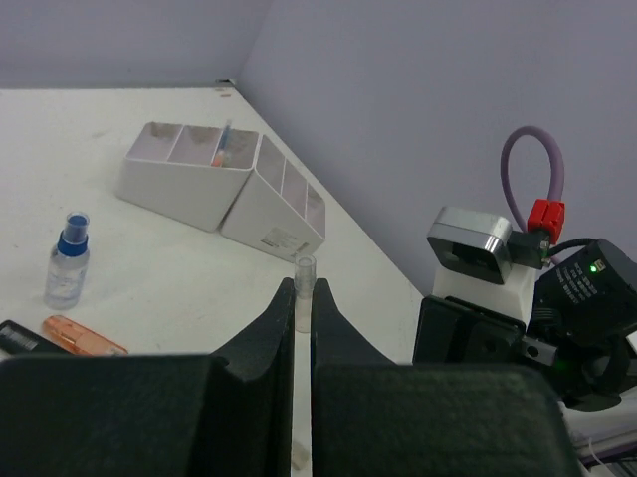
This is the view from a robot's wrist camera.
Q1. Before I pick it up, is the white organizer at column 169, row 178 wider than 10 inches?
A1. no

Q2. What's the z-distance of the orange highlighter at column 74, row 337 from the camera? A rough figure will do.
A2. 38 centimeters

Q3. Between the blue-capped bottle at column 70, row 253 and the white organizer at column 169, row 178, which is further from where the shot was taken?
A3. the white organizer

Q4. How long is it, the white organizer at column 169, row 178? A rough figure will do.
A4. 29 centimeters

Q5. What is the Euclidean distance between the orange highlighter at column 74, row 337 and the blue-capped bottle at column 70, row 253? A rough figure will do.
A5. 9 centimeters

